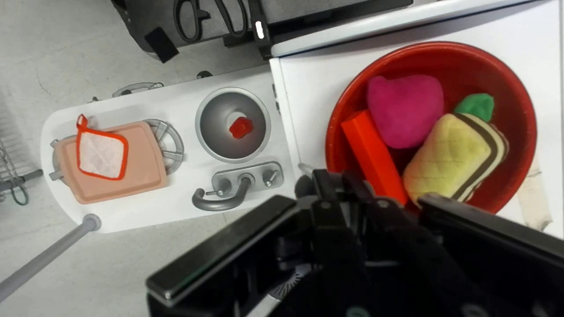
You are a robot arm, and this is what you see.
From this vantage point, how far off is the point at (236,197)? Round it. Approx. 59 cm
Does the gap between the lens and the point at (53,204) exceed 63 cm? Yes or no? Yes
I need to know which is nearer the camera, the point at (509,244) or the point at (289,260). The point at (509,244)
